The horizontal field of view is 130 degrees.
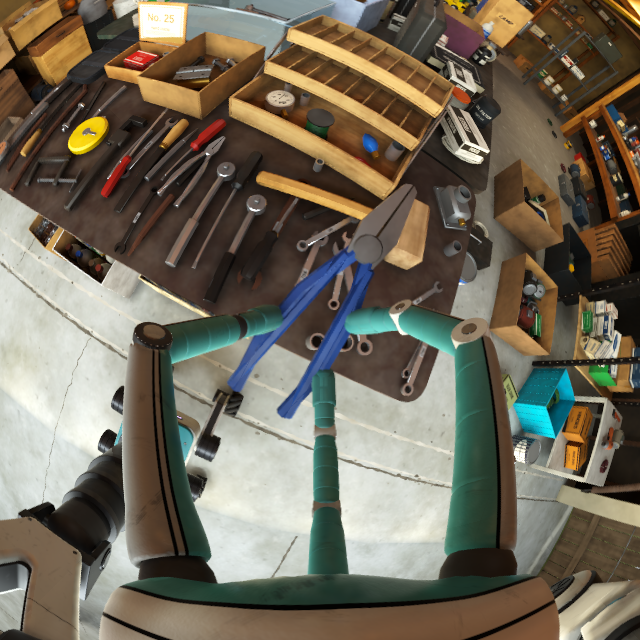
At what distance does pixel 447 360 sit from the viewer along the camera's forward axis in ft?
4.536

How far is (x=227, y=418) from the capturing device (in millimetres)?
1095

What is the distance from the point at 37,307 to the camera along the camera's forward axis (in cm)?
90.0

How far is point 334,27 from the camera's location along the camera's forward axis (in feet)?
1.396

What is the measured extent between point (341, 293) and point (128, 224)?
0.428 m

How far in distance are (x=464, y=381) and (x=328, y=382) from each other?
0.365 ft

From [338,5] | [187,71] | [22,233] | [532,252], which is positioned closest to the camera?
[187,71]

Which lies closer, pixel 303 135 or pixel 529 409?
pixel 303 135

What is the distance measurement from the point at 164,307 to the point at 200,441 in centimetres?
61.4

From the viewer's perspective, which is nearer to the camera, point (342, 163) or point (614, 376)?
point (342, 163)

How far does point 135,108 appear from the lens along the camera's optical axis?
17.49 inches

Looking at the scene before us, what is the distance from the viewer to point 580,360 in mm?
1186

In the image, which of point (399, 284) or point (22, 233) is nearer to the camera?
point (399, 284)

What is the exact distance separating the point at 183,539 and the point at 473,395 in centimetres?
7.2

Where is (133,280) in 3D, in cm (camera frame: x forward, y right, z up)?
(100.5, -78.5, 16.6)

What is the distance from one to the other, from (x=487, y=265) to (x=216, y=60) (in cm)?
160.1

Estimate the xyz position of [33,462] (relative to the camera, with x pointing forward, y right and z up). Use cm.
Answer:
(78.2, -148.9, -74.1)

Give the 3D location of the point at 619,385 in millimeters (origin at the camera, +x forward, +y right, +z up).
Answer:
(1231, 2273, -497)

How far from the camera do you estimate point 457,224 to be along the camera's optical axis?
1.951ft

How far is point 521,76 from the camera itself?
8.396ft

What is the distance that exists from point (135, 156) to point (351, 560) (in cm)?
186.4

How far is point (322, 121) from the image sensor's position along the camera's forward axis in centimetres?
47.4

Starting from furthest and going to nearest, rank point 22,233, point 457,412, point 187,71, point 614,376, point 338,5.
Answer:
point 614,376 → point 22,233 → point 338,5 → point 187,71 → point 457,412
